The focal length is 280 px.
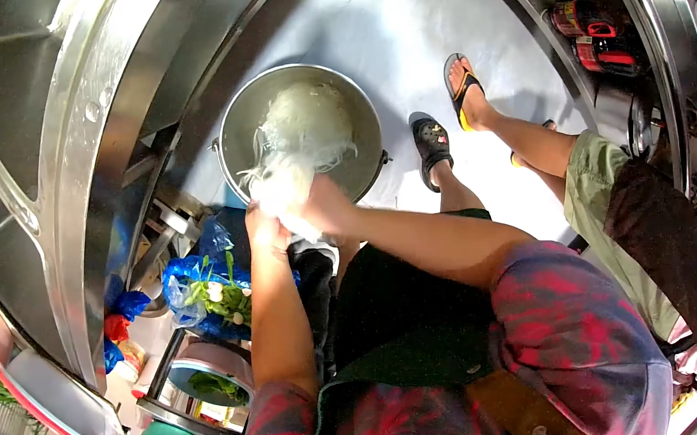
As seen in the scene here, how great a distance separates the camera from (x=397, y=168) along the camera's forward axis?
0.93m

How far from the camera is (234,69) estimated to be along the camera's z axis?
789 mm

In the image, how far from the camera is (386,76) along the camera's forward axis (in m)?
0.77

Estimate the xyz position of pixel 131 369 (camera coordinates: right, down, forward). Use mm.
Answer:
(-1517, 1093, 1311)

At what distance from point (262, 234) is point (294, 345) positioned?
0.17 metres

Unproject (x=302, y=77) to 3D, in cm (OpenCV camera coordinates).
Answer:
(-12.4, -38.4, 69.3)

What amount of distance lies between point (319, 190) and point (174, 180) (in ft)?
2.54

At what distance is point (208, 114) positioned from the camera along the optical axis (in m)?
0.85

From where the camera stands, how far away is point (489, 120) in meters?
0.72

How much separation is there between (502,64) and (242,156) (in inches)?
34.51

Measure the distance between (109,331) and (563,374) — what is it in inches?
30.84

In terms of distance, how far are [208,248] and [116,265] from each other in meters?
0.25

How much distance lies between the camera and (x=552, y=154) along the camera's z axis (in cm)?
48.9

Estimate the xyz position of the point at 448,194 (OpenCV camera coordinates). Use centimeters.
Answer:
(28.5, -6.4, 76.4)

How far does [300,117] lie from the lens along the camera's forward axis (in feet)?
2.37

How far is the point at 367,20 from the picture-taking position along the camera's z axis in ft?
2.24

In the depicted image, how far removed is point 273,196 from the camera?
0.37 m

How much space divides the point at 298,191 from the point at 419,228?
0.16 metres
